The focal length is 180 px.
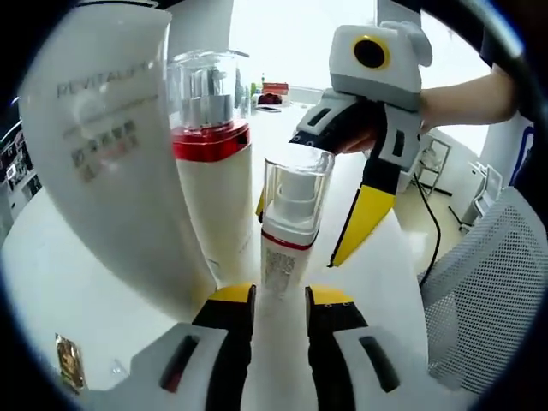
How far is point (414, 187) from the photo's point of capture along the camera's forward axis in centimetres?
206.9

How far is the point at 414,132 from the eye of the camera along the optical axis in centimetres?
9.4

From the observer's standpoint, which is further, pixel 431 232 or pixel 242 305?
pixel 431 232

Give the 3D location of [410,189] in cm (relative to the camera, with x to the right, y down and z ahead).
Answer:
(183.8, -21.0, 201.0)

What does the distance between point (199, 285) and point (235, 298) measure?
0.85 inches

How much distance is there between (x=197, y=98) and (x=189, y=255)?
72 millimetres

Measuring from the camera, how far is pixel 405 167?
8.9 cm

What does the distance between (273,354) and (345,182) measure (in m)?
0.292

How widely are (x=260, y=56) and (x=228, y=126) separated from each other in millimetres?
2423

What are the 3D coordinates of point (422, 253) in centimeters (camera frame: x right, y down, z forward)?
(127.2, 42.3, 117.0)

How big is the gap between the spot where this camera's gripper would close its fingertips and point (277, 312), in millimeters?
41

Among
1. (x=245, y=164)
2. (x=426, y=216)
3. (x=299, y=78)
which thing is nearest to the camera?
(x=245, y=164)

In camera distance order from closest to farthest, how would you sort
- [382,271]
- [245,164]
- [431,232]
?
1. [245,164]
2. [382,271]
3. [431,232]

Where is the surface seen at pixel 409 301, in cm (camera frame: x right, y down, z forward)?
(14.0, 10.3, 13.3)

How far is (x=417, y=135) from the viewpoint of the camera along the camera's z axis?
9.4cm

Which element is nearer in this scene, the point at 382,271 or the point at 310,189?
the point at 310,189

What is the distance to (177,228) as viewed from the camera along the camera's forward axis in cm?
6.6

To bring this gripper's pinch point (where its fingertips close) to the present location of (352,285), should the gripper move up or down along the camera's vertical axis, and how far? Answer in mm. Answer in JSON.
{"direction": "down", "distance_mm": 29}

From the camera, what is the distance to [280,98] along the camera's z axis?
119.1 centimetres

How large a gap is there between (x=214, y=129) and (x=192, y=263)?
0.065 metres

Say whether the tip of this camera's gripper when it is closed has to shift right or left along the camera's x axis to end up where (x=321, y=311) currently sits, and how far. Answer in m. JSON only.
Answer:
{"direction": "right", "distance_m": 0.024}

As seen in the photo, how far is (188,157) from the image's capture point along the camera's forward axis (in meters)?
0.071

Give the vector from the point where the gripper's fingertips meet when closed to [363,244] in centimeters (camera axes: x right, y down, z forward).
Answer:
(10.7, -0.2, 7.5)

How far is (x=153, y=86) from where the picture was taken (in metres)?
0.039

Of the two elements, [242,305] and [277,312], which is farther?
[277,312]

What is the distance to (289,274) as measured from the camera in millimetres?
93

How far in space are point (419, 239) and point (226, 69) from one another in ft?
6.153
